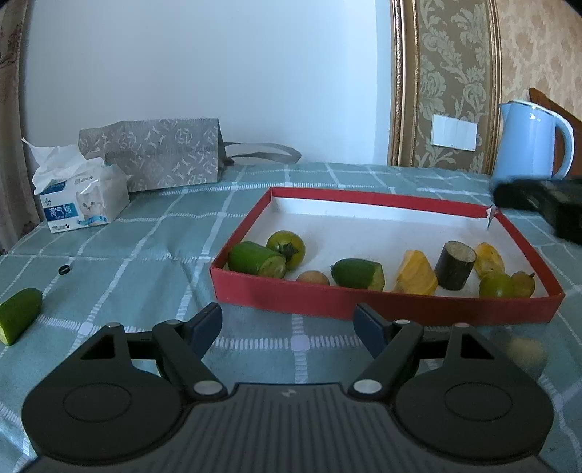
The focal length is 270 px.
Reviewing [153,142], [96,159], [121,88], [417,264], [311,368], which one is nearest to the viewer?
[311,368]

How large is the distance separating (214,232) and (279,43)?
59.8 centimetres

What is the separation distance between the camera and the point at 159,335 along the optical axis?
84 mm

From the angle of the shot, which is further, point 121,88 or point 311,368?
point 121,88

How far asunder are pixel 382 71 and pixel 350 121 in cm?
18.0

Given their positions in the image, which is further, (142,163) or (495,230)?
(142,163)

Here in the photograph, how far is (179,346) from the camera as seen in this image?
7.8 centimetres

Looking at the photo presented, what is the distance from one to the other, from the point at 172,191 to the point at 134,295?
0.917 ft

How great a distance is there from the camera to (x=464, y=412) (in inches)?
1.70

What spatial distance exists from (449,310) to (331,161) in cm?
66.1

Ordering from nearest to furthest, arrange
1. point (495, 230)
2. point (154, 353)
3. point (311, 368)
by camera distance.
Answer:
1. point (154, 353)
2. point (311, 368)
3. point (495, 230)

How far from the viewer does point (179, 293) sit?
0.718 feet

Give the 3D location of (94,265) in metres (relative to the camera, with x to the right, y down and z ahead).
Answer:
(-0.220, 0.025, 0.253)

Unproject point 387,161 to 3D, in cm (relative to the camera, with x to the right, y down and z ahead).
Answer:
(26.7, -21.9, 68.2)

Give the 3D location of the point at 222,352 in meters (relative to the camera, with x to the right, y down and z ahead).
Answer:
(-0.045, 0.074, 0.169)

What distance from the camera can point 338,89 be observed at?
666 millimetres

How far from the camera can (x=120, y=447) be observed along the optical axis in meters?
0.035

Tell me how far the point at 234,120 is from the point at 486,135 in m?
0.775

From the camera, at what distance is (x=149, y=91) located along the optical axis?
2.047 ft

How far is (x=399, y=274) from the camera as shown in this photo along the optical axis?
7.96 inches

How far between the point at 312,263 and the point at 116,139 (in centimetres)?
41.8

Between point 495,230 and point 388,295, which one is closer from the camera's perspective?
point 388,295

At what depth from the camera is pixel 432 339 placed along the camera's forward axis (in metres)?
0.085
